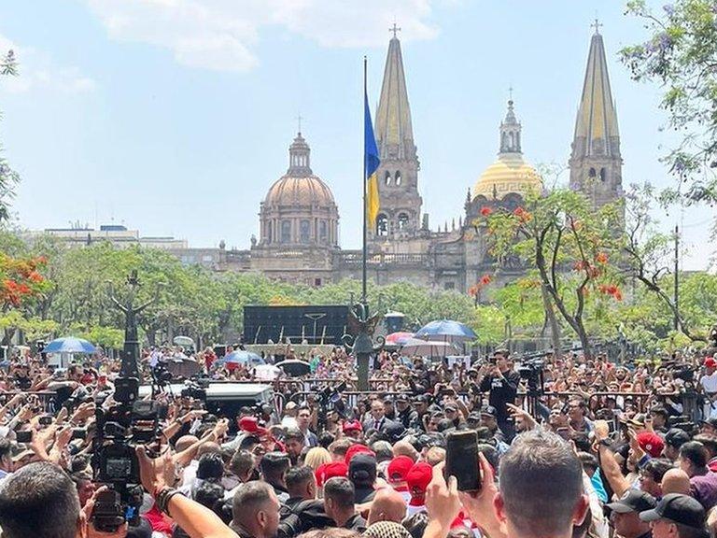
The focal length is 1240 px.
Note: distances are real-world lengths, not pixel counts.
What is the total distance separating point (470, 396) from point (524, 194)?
22327 millimetres

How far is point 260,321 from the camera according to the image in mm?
51602

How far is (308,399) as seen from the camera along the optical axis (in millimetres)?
17628

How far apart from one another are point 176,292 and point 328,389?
199ft

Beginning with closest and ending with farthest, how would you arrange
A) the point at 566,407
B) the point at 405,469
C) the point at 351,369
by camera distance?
the point at 405,469, the point at 566,407, the point at 351,369

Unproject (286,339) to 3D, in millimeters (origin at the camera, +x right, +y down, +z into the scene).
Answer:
(-2828, 2755, 48320)

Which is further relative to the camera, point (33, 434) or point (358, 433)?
point (358, 433)

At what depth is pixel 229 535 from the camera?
4.15 meters

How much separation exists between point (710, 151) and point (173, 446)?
15544 mm

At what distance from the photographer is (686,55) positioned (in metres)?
22.7

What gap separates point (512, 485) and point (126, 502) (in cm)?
179

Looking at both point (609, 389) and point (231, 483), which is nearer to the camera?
point (231, 483)

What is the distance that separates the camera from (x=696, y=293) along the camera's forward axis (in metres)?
46.7

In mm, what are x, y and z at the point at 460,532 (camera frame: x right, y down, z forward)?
(496, 1280, 6022)

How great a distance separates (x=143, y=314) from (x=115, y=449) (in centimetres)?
6453

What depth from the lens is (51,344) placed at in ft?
114

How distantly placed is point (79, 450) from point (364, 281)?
18.1 meters

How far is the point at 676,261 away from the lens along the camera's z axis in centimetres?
3612

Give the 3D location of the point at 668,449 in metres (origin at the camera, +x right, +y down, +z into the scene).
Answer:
(2.53, 1.47, 10.14)

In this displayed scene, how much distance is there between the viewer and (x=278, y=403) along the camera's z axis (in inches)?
747

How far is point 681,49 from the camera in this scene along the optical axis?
22858 mm

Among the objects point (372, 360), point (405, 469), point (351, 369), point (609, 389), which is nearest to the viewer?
point (405, 469)

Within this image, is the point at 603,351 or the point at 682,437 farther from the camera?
the point at 603,351
